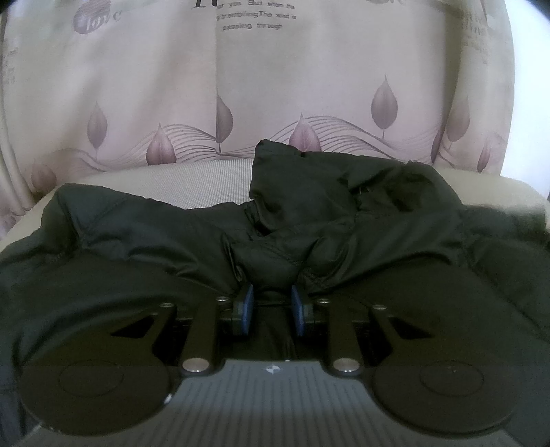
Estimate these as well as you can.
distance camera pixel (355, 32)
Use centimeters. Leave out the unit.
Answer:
30.9
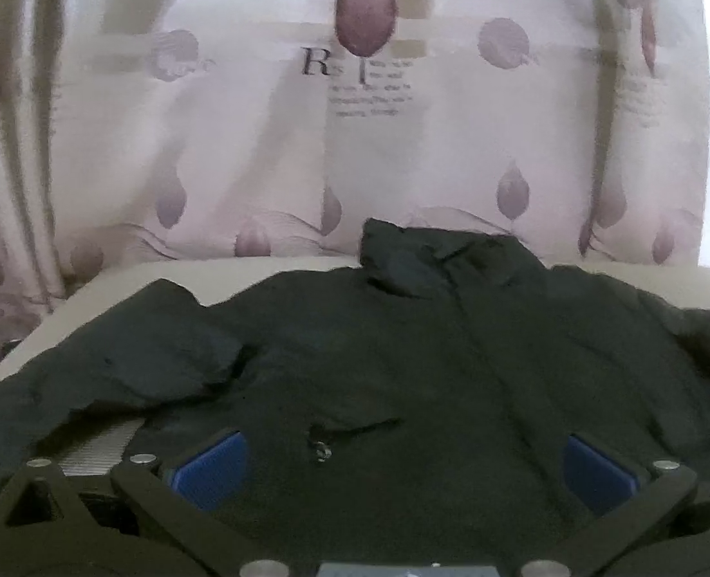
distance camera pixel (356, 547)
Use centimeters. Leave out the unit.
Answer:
24.7
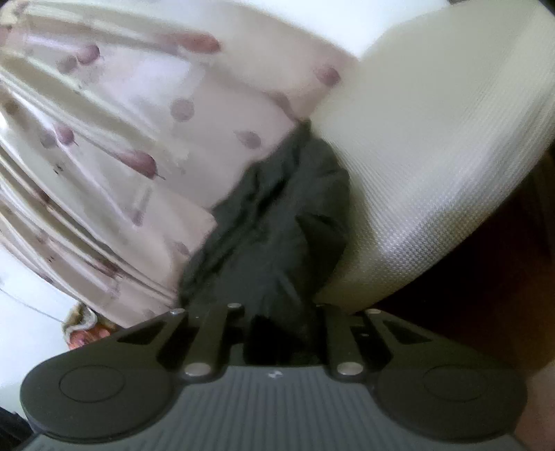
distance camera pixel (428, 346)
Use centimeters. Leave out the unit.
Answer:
5.9
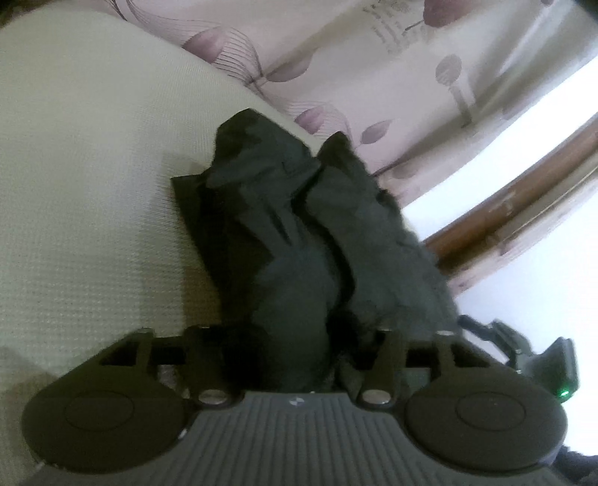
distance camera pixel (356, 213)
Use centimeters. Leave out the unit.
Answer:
20.5
